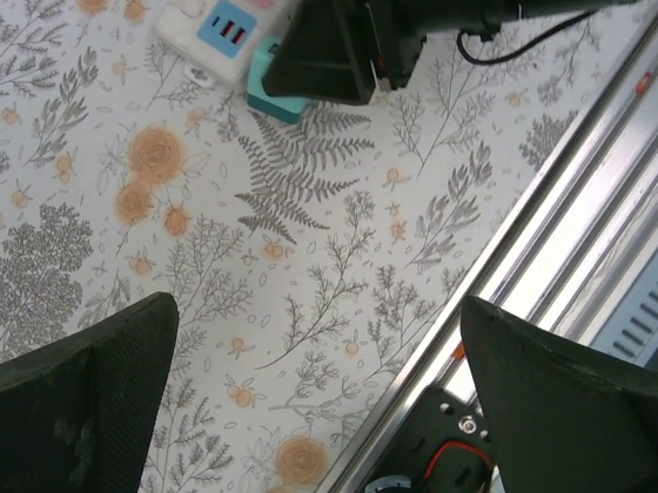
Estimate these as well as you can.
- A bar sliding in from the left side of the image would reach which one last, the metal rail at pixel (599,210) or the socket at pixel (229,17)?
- the metal rail
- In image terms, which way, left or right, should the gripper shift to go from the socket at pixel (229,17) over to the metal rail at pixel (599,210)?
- right
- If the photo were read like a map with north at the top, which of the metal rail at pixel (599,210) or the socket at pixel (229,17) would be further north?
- the socket
